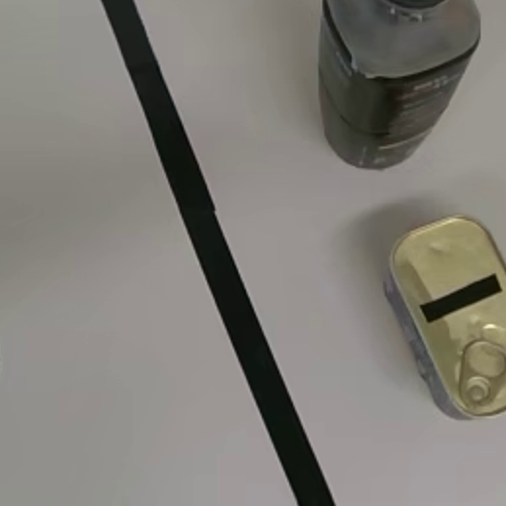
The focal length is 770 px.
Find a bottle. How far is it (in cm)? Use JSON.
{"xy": [401, 28], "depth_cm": 33.3}
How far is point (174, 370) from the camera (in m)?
0.416
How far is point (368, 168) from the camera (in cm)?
45.7
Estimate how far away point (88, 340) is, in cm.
41.9
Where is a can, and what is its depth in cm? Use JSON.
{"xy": [450, 288], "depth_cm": 39.1}
